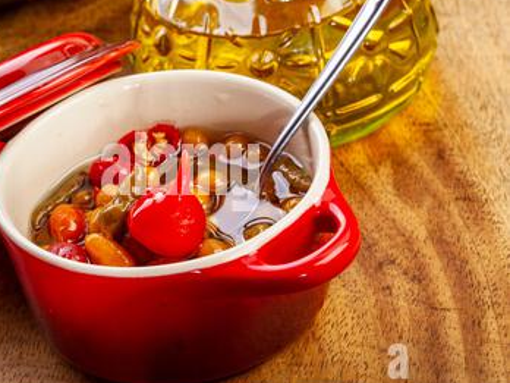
Can you tell how far the metal spoon at (339, 57) is from the camera?
Roughly 501 millimeters from the viewpoint.
What's the depth to the pot handle at (311, 263)?
Looks like 445 millimeters.
What distance separates the spot at pixel (380, 168) from the camera?
547 millimeters.
What depth would a depth sensor at the camera report for the spot at pixel (167, 275)?
The spot at pixel (167, 275) sits about 447 millimeters away.
Estimate the true distance between the pot handle at (311, 263) and the metal spoon at (339, 57).
I'd say 84 millimeters.
What's the distance from my viewpoint to the spot at pixel (65, 116)?
517 millimeters.
Using depth, how far is the spot at pixel (167, 275) from the spot at pixel (371, 267)?
The distance is about 90 millimeters.
Estimate the distance between the camera and the spot at pixel (371, 267).
Roughly 510 millimeters.
